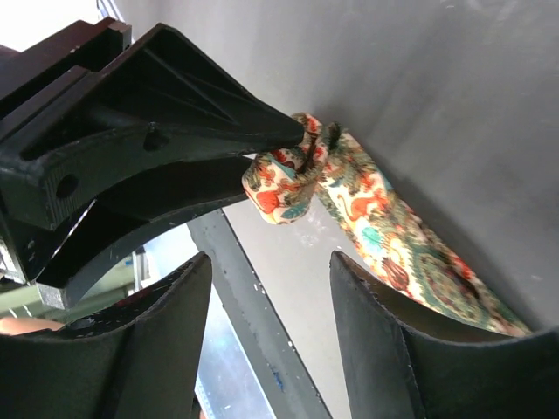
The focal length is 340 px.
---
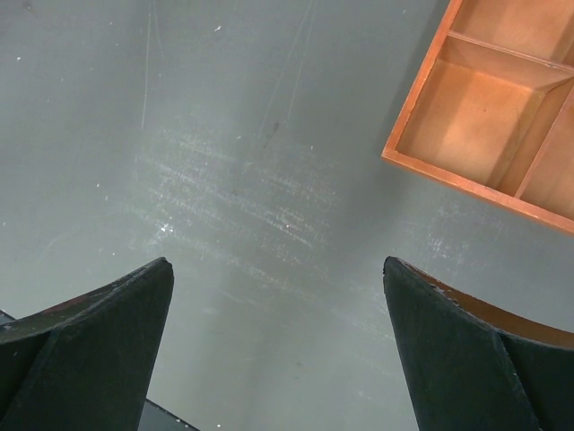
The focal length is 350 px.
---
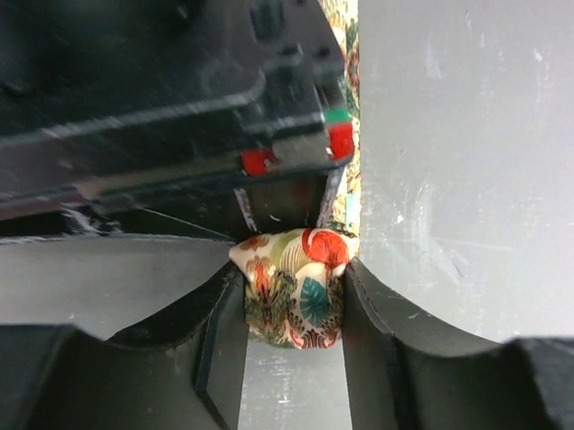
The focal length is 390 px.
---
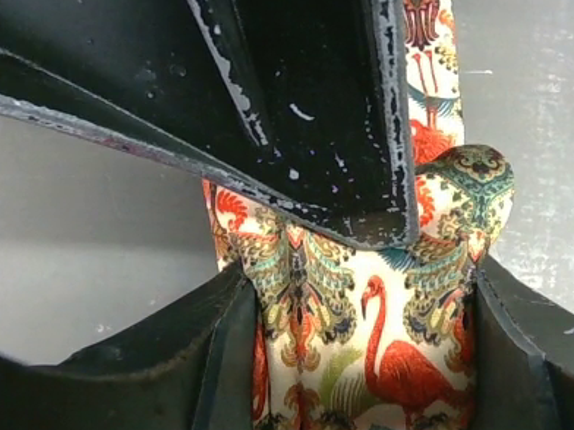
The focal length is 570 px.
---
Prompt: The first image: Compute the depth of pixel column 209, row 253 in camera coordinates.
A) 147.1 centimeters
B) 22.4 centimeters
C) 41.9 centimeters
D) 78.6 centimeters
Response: C) 41.9 centimeters

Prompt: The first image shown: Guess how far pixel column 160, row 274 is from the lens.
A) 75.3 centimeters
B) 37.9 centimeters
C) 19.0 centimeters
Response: A) 75.3 centimeters

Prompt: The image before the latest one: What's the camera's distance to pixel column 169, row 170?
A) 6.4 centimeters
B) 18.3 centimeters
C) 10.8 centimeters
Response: A) 6.4 centimeters

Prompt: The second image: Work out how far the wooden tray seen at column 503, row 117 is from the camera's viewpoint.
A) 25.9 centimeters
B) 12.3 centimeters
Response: A) 25.9 centimeters

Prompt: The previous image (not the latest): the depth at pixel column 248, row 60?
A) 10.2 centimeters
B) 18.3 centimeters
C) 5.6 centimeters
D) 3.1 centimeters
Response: C) 5.6 centimeters

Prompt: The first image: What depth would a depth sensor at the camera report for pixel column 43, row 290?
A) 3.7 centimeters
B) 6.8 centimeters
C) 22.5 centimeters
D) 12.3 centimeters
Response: D) 12.3 centimeters

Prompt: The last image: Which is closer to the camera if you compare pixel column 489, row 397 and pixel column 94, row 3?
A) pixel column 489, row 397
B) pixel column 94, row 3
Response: B) pixel column 94, row 3

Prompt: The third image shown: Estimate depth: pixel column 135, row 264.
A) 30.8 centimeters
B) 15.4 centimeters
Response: B) 15.4 centimeters

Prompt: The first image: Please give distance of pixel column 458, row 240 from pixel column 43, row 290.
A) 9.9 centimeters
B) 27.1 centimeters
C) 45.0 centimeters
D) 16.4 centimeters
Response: D) 16.4 centimeters

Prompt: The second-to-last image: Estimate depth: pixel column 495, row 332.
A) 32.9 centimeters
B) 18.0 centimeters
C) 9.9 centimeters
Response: B) 18.0 centimeters

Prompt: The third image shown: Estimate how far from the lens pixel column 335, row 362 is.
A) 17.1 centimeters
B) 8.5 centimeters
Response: A) 17.1 centimeters

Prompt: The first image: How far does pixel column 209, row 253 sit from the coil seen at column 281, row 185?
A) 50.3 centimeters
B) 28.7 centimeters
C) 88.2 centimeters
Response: B) 28.7 centimeters

